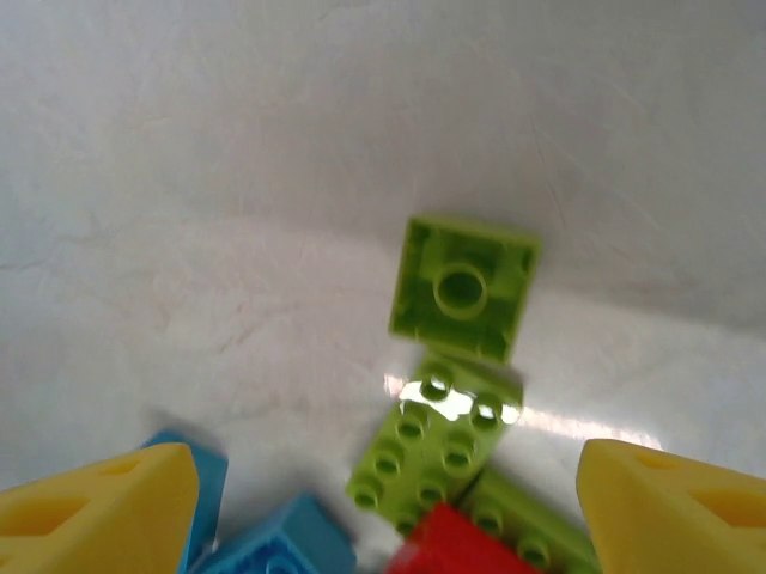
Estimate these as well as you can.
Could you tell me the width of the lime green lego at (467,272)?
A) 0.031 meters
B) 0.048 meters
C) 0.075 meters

A

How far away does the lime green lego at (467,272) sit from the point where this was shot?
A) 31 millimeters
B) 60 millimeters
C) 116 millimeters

C

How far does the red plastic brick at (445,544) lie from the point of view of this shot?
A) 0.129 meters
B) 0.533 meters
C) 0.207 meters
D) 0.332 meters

A

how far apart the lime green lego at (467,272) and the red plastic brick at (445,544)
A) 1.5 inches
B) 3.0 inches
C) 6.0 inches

B

